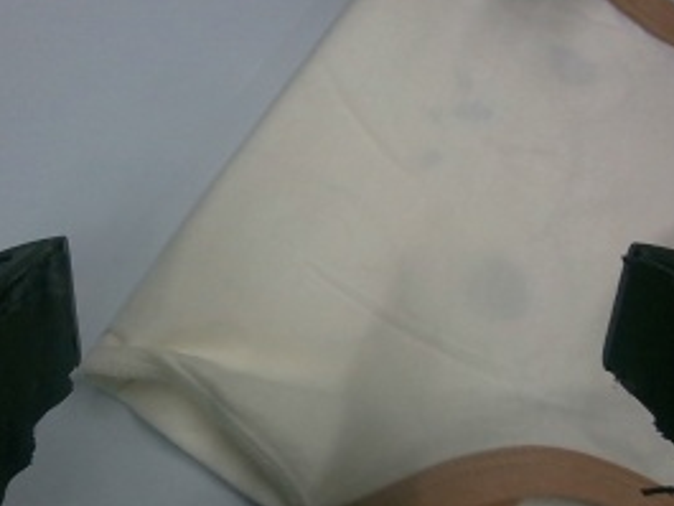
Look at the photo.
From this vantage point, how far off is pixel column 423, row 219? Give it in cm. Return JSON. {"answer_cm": 18.8}
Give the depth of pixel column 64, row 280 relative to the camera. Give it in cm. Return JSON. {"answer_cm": 8.3}
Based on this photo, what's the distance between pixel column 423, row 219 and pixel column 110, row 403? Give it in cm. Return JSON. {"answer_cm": 11.2}
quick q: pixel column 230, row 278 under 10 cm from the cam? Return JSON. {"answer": false}
